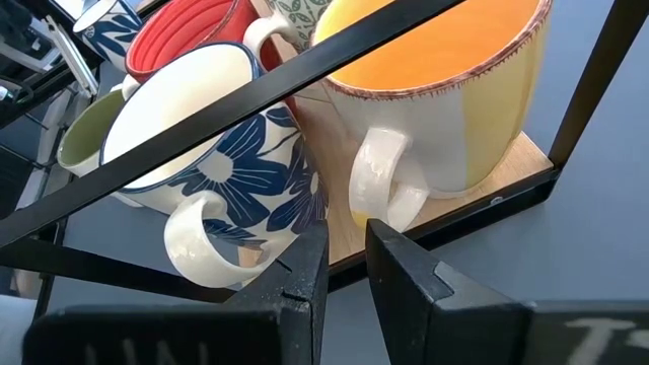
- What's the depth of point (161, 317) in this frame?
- around 3.4 centimetres
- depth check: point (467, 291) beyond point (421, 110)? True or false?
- false
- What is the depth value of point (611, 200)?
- around 20.5 centimetres
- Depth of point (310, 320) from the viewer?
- around 6.1 centimetres
